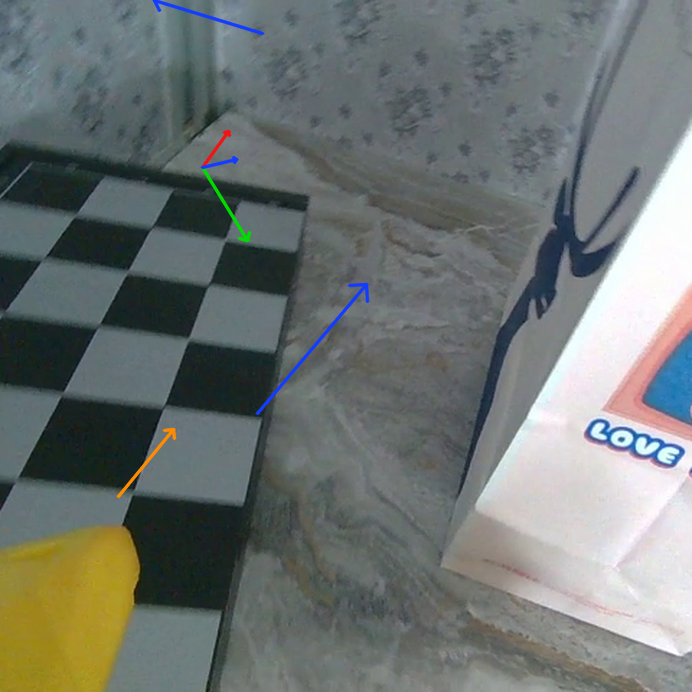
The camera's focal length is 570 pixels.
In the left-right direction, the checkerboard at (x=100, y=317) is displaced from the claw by 0.146 m left.
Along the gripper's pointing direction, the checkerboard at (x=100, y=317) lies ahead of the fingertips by 0.170 m.
